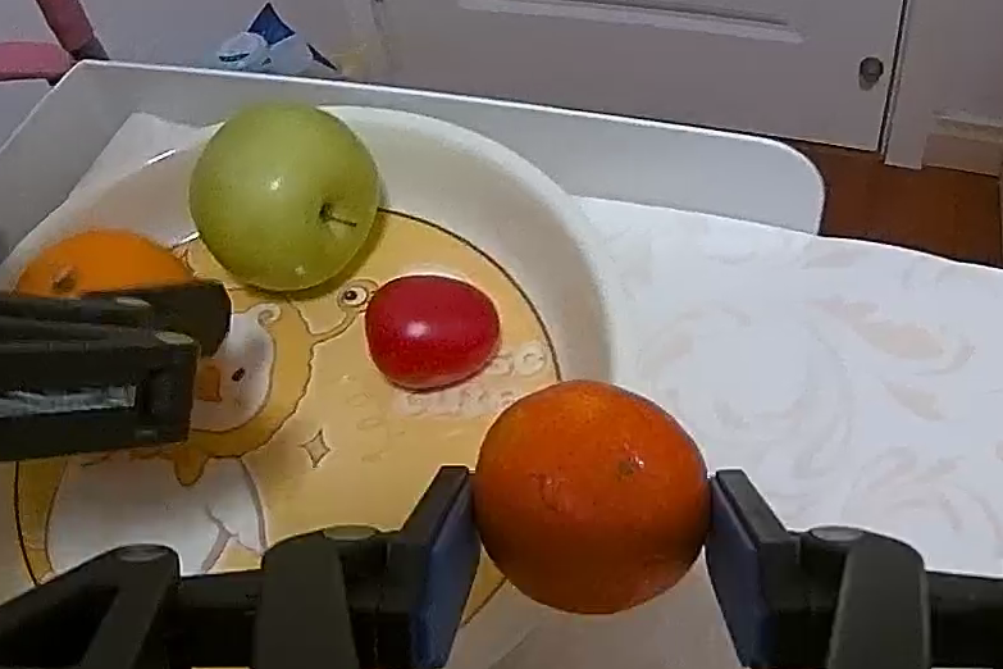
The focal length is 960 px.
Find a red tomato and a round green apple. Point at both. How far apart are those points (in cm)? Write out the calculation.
Red tomato: at (433, 330), depth ≈ 25.0 cm
Round green apple: at (285, 191), depth ≈ 25.7 cm
Difference across the image ≈ 5.7 cm
Depth difference = 25.7 - 25.0 = 0.7 cm
Total distance = sqrt(difference across the image^2 + depth difference^2) = sqrt(5.7^2 + 0.7^2) = 5.7 cm
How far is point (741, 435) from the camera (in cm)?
25.3
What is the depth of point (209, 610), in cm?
8.9
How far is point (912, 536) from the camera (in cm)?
22.9
